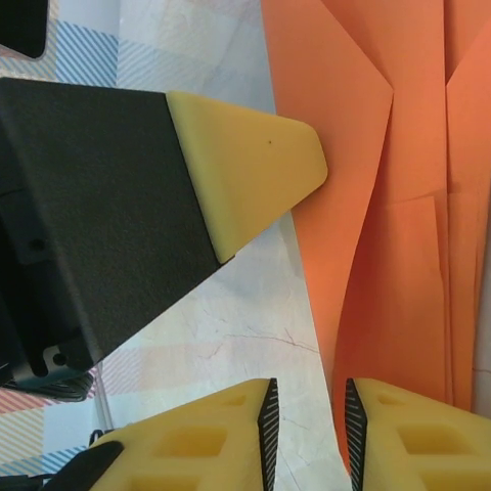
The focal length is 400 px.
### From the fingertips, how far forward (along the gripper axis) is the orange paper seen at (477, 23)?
2.4cm.

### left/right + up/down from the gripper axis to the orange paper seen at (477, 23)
Right: 3.3cm; up: 7.8cm.

